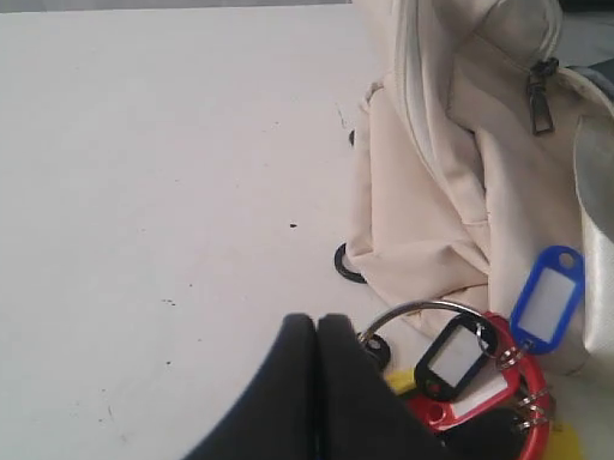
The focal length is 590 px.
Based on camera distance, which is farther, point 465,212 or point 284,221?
point 284,221

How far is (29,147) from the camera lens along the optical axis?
1.424 ft

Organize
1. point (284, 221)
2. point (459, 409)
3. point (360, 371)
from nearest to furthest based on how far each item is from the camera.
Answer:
1. point (360, 371)
2. point (459, 409)
3. point (284, 221)

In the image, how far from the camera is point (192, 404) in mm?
274

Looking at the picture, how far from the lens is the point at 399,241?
307mm

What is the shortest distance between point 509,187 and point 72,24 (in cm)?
52.0

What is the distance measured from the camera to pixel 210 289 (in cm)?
32.9

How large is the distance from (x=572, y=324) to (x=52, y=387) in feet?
0.758

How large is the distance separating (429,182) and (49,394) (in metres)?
0.217

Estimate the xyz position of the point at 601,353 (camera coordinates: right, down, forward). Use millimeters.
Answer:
(117, 49, 240)

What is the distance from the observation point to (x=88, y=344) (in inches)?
11.76

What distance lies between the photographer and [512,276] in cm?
25.0

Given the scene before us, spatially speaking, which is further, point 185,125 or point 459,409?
point 185,125

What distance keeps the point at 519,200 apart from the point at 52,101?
15.43 inches

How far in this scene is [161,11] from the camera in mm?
644

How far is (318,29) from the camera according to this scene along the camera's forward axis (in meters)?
0.614

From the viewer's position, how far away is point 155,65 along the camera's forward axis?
0.544 m

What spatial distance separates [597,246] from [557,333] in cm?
3.9

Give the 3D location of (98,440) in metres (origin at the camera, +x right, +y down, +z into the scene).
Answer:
(-0.089, 0.090, 0.260)

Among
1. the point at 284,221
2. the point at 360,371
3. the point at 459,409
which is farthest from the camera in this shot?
the point at 284,221

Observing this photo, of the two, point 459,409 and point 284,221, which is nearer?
point 459,409

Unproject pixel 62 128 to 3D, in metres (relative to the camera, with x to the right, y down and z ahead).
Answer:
(-0.188, -0.078, 0.456)

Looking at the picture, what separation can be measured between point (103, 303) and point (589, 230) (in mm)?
239
